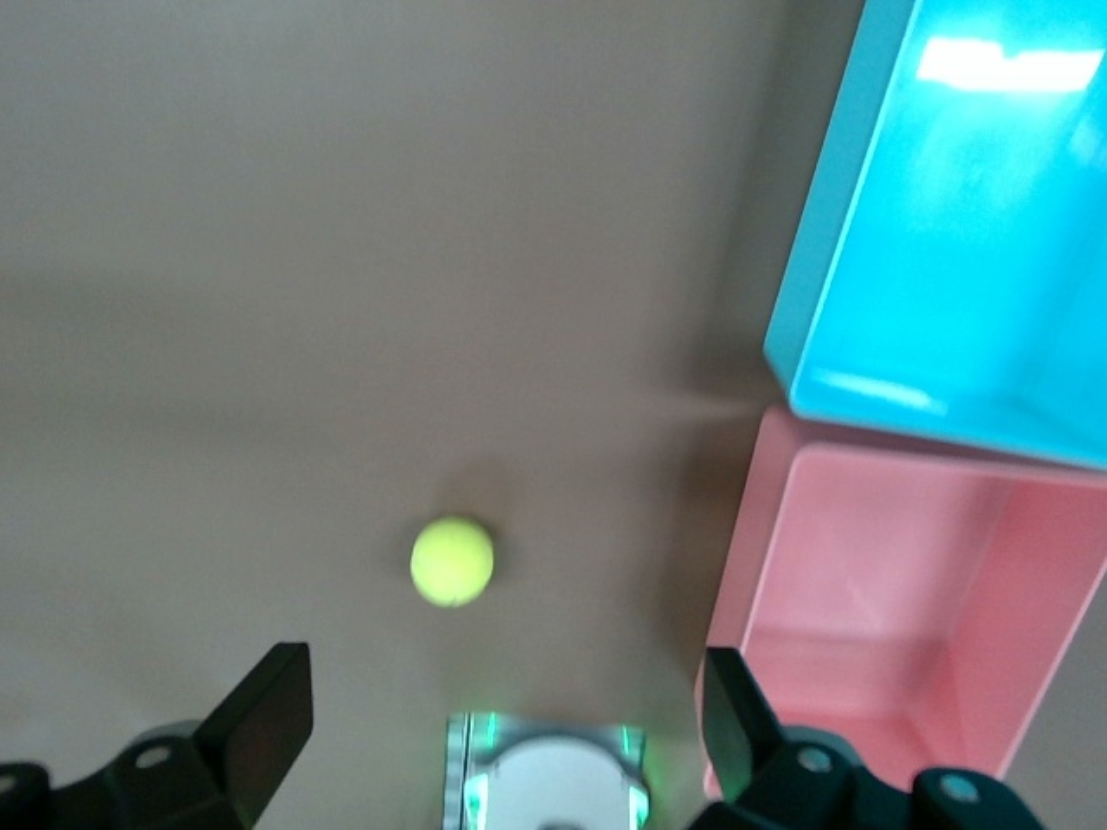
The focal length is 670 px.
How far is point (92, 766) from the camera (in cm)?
68.3
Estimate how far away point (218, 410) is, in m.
0.537
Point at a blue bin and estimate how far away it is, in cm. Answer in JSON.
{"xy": [940, 312], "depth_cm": 50.4}
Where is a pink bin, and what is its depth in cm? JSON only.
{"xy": [905, 595], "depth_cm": 59.8}
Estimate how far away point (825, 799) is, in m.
0.095
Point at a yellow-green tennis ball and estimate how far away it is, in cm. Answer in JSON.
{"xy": [452, 554], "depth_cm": 53.3}
